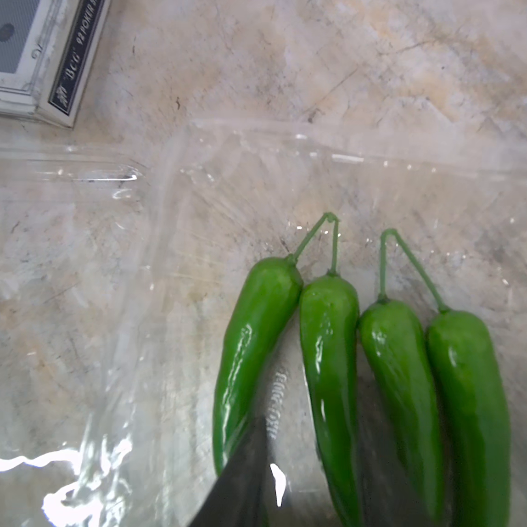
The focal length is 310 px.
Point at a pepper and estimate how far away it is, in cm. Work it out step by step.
Pixel: (327, 303)
Edge pixels: (307, 383), (355, 382)
Apparent span = √((355 − 307)² + (383 − 382)²) = 48 px
Actual span ≈ 1.6 cm
Depth = focal length × actual span / apparent span = 310 × 1.6 / 48 = 10.3 cm
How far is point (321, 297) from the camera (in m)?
0.11
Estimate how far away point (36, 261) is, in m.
0.16
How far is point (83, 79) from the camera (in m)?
0.16
